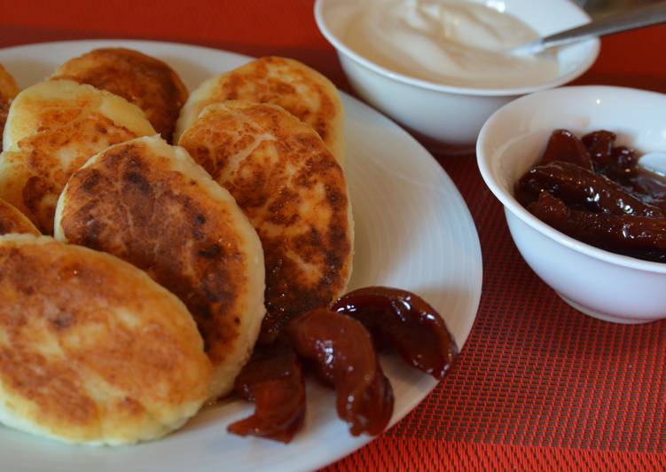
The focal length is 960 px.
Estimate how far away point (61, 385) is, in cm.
27.9
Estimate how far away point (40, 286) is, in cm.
28.2
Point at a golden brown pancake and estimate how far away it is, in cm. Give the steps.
Pixel: (175, 239)
Edges: (98, 154), (258, 334)
Size in the image = sqrt((258 - 98)^2 + (334 - 154)^2) = 241 px
Actual size: about 7.6 cm
Distance = focal length * actual size / size in the image = 960 * 7.6 / 241 = 30.3 cm
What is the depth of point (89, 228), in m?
0.306
